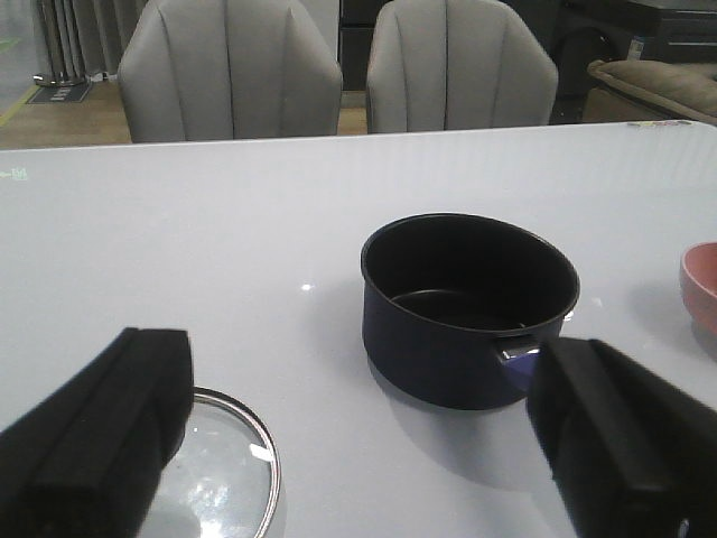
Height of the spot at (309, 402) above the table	0.0 inches
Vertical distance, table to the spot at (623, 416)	10.3 inches
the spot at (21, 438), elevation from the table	10.3 inches
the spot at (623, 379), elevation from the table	10.3 inches
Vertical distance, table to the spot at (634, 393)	10.3 inches
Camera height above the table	12.7 inches
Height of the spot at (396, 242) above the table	2.7 inches
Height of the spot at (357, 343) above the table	0.0 inches
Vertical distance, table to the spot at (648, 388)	10.4 inches
